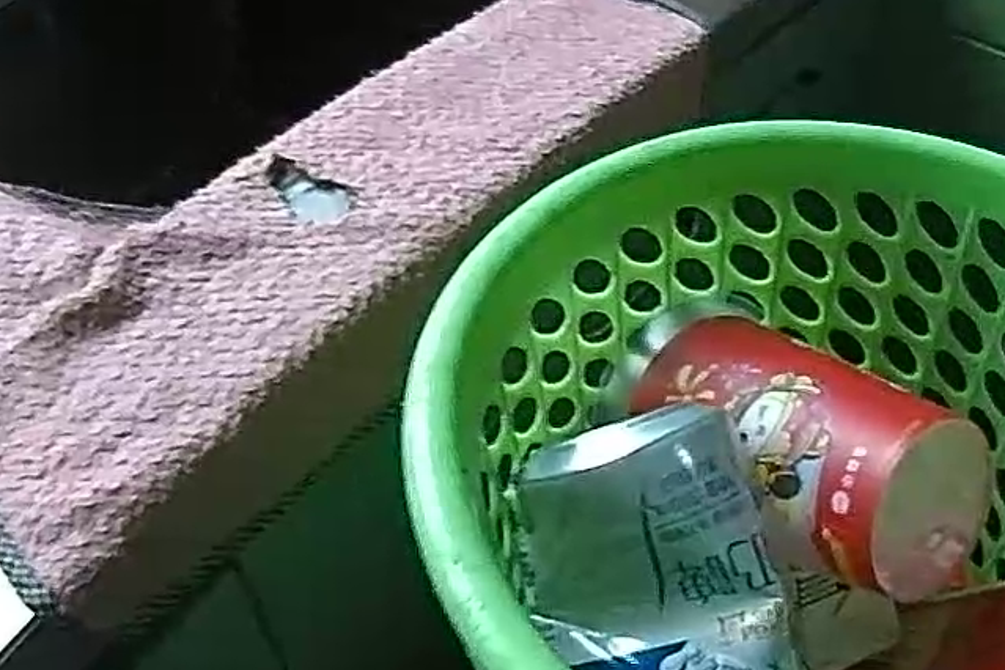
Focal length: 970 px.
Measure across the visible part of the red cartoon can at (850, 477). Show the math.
Physical size ≈ 12.4 cm
Edge pixels: (631, 376), (977, 536)
Size in pixels = √((977 - 631)² + (536 - 376)²) = 381 px
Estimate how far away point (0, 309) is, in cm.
28.6
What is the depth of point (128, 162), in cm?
61.5
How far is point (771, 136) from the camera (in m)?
0.316
